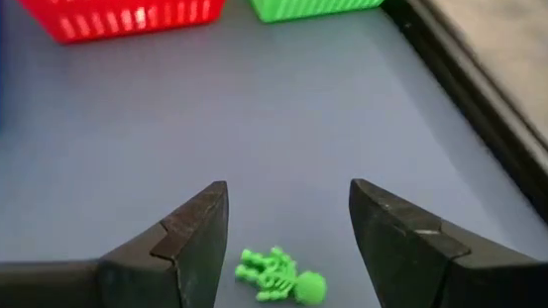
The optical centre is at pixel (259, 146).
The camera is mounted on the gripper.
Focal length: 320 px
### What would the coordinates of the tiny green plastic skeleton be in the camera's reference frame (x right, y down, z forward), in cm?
(0.5, 4.8, 12.3)

